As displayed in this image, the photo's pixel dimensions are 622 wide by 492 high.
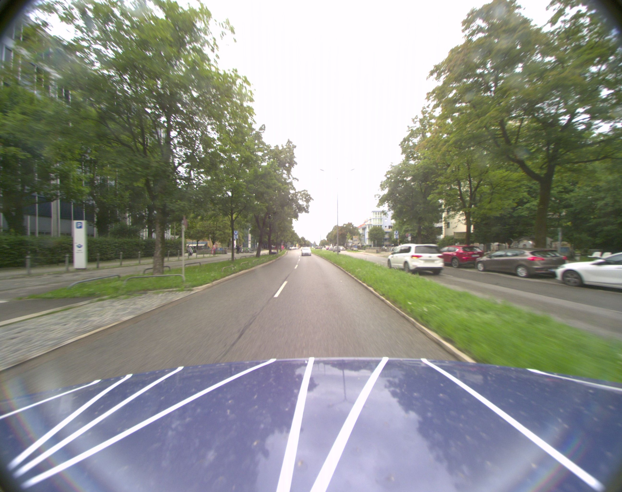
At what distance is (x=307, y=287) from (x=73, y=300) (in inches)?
288

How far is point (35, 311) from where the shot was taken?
5.73 metres

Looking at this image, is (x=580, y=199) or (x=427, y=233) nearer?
(x=580, y=199)

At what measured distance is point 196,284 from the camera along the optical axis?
28.8 feet

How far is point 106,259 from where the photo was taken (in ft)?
61.5

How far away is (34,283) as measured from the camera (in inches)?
346

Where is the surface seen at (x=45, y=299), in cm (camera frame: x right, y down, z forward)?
(-780, 150, 640)

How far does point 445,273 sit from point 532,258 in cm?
463

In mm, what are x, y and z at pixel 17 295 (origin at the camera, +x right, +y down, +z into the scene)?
(-9441, 1503, 6986)

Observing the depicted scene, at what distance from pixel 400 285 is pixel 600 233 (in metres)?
30.2

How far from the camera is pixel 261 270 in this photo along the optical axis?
15.8 meters

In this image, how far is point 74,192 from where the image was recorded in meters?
15.3

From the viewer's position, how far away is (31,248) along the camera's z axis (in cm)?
1364

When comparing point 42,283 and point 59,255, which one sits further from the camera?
point 59,255

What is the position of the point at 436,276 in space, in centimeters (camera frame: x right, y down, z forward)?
(578, 128, 1013)

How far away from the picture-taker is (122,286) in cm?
771

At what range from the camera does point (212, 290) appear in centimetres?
888

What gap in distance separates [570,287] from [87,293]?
17.4 metres

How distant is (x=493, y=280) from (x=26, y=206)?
3087cm

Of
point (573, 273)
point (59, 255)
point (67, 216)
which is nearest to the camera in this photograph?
point (573, 273)

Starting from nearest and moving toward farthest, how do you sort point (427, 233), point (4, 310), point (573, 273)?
1. point (4, 310)
2. point (573, 273)
3. point (427, 233)

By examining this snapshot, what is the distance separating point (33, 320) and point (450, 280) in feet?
46.4

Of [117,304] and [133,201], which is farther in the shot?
[133,201]
